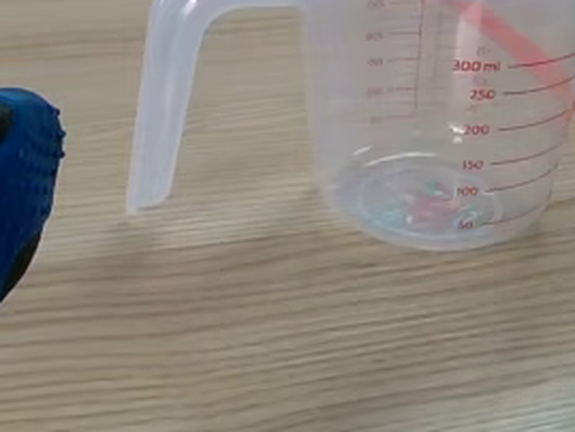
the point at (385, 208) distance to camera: 25 cm.
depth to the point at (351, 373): 21 cm.
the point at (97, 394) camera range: 21 cm.
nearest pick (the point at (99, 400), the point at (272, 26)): The point at (99, 400).
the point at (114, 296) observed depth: 24 cm.
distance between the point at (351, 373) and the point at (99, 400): 6 cm.
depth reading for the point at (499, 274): 25 cm.
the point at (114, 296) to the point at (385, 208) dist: 8 cm.
